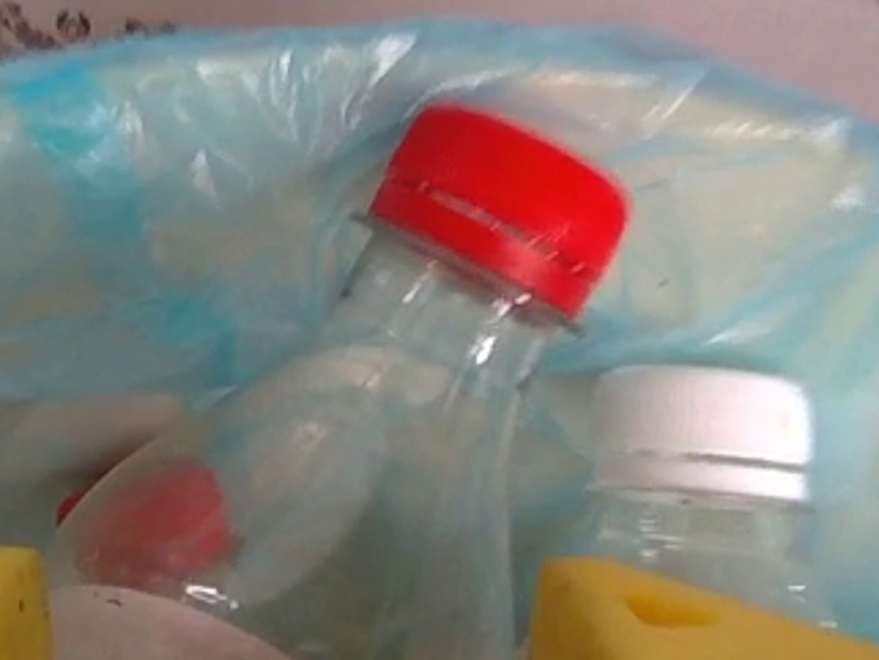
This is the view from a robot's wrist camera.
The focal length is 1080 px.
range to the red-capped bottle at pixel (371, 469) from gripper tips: 5 centimetres
